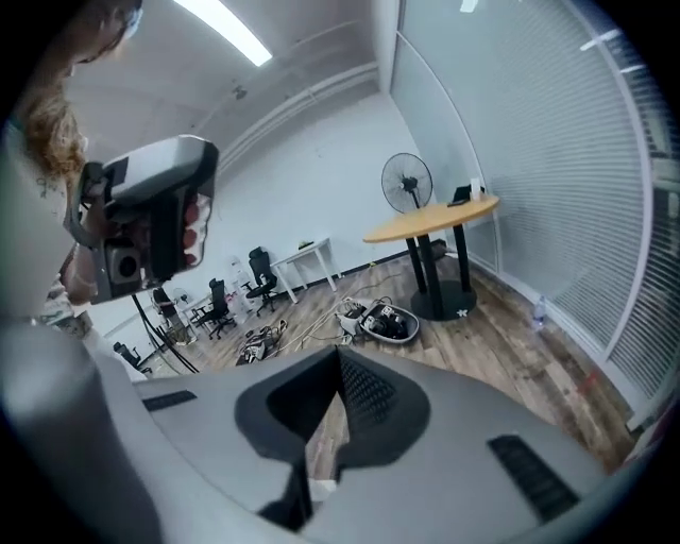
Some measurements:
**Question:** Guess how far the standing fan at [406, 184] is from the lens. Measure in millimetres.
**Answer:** 1829 mm.

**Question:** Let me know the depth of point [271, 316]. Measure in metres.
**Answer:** 2.359 m.

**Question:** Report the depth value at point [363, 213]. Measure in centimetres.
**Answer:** 242.0 cm.

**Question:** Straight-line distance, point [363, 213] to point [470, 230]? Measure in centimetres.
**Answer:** 150.6 cm.

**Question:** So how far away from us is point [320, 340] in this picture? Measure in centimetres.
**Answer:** 139.1 cm.

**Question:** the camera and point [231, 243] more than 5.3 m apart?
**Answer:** No.

